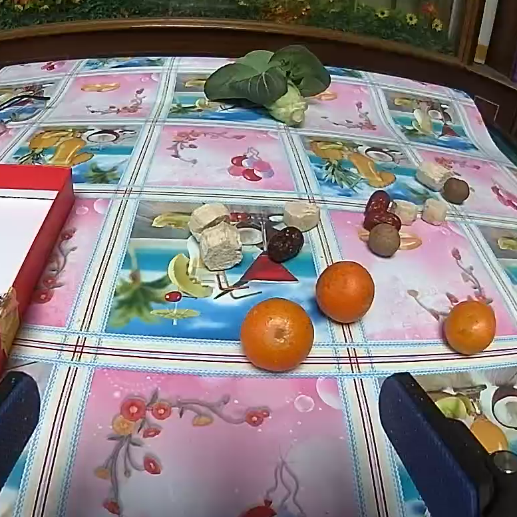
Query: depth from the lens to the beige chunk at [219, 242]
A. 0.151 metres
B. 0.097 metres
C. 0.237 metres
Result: C. 0.237 metres
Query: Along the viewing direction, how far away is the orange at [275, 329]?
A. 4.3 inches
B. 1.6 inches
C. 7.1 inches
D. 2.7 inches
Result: C. 7.1 inches
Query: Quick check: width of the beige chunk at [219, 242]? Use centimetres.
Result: 2.4 centimetres
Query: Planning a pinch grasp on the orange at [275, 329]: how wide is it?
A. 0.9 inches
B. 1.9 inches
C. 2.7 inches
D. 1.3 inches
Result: D. 1.3 inches
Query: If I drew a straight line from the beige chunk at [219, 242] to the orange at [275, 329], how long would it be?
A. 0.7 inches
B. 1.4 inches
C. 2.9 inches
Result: C. 2.9 inches
